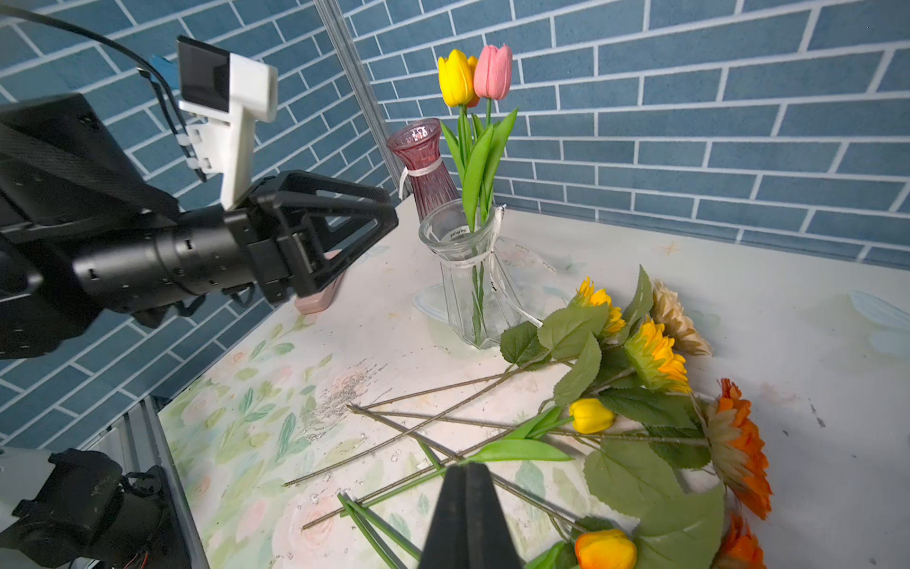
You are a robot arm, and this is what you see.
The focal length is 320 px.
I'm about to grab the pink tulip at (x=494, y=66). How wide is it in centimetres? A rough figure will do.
3
